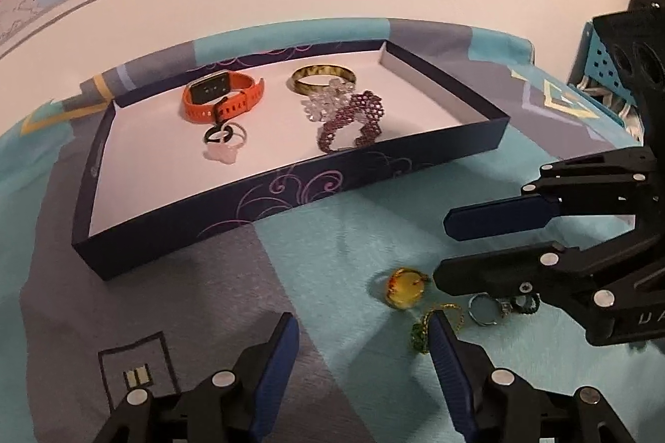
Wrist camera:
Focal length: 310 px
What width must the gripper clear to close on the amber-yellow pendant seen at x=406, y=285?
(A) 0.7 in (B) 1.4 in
A
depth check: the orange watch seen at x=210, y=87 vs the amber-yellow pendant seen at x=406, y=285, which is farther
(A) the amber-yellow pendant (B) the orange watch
B
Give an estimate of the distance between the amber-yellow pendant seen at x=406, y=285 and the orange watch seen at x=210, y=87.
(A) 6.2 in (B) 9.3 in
B
